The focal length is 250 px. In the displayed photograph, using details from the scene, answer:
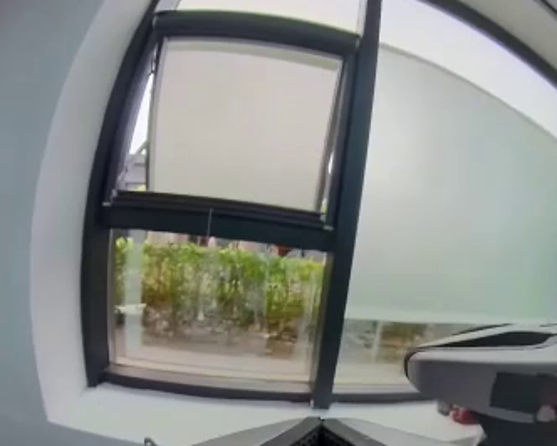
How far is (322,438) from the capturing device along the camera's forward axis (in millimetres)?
75

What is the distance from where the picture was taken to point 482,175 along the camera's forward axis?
39.71 inches

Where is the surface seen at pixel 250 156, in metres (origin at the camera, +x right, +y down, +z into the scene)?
(-0.109, -0.261, 1.031)

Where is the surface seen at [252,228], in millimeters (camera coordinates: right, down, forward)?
(-90, 19, 896)

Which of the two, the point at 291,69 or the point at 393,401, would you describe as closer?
the point at 393,401

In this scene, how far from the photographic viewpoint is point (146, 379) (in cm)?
80.4

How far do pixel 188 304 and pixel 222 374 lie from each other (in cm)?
31.2

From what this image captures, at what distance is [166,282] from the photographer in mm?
949

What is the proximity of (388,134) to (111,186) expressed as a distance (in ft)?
3.496

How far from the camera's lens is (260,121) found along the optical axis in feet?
3.441

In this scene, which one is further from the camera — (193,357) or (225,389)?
(193,357)

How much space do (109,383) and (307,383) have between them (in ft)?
2.649

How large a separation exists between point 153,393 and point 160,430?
8.79 inches

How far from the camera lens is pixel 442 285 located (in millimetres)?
943

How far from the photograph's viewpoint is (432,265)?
95.0cm

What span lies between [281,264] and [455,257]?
770 mm

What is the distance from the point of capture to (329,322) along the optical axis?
846 mm

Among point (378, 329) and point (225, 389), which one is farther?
point (378, 329)

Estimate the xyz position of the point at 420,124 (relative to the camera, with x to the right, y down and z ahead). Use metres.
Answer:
(0.586, -0.454, 1.013)

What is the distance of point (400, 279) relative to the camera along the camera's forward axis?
0.937 metres

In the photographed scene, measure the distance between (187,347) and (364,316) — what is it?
2.408ft
